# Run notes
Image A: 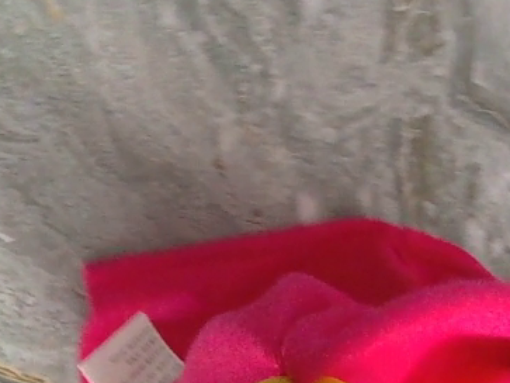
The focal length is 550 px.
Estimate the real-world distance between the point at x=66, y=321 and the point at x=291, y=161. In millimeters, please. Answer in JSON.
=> {"result_mm": 125}
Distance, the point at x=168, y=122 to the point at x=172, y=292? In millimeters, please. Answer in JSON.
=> {"result_mm": 70}
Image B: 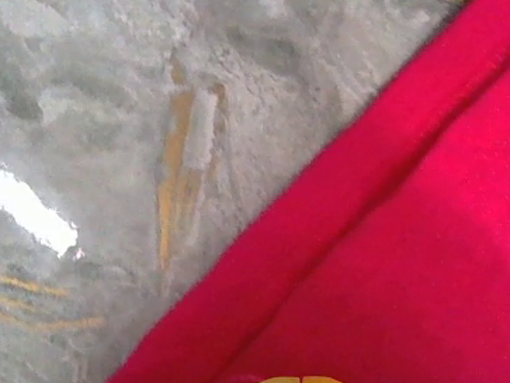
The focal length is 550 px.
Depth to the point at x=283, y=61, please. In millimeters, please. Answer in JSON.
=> {"result_mm": 129}
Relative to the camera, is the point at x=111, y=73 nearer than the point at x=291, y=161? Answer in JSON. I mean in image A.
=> {"result": true}
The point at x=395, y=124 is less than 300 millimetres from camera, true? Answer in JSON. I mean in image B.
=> {"result": true}
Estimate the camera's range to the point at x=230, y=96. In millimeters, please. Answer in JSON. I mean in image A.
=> {"result_mm": 246}
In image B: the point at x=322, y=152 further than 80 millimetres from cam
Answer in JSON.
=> {"result": true}
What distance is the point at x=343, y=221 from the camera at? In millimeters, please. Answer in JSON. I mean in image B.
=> {"result_mm": 144}
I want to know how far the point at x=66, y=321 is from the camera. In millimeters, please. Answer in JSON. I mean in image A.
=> {"result_mm": 233}
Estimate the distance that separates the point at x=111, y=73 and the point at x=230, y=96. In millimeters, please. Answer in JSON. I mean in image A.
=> {"result_mm": 54}
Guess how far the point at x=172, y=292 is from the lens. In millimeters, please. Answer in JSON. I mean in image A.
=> {"result_mm": 232}
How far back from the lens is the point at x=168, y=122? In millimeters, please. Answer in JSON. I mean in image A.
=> {"result_mm": 233}
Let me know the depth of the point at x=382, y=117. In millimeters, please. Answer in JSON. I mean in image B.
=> {"result_mm": 134}
